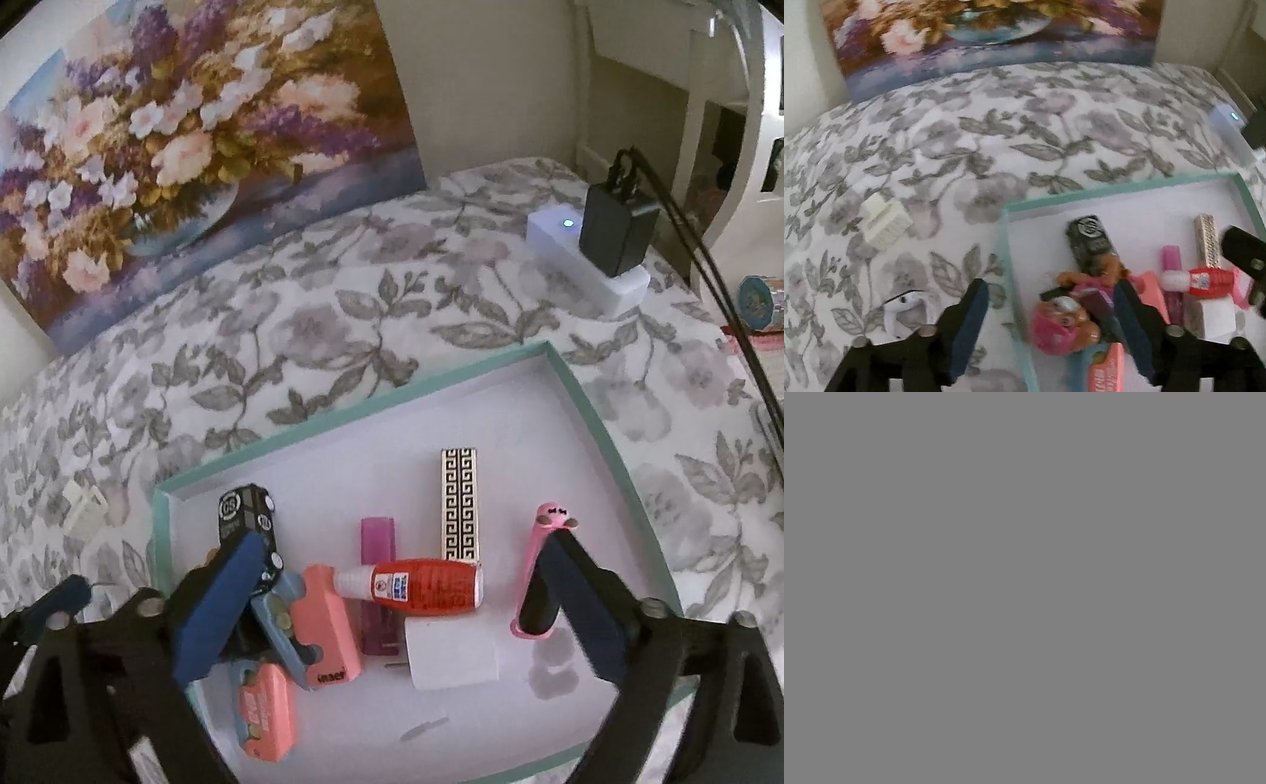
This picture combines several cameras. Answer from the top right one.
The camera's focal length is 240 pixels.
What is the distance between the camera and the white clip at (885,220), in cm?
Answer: Approximately 21.5 centimetres
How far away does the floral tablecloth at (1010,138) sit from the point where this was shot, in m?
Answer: Approximately 0.289 metres
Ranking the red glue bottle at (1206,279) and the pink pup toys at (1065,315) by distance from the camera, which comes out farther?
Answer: The red glue bottle
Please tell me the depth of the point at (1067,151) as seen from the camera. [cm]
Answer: Approximately 27.3 centimetres
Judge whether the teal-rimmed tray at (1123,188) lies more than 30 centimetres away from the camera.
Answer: No
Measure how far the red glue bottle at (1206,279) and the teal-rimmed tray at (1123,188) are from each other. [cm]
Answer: Approximately 11.6 centimetres
